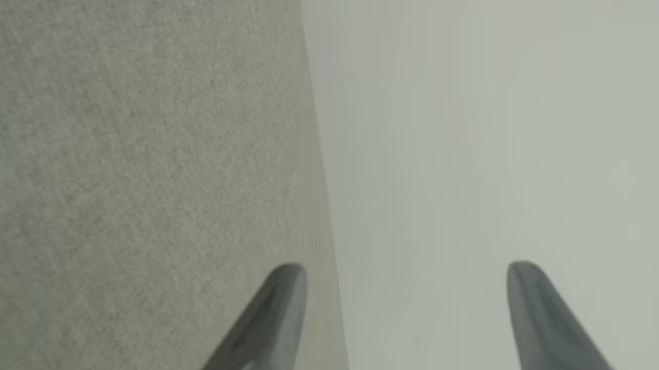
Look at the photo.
point (509, 126) observed depth: 59.7 cm.
point (29, 30) observed depth: 15.0 cm.
point (607, 218) observed depth: 61.5 cm.
point (254, 217) observed depth: 27.2 cm.
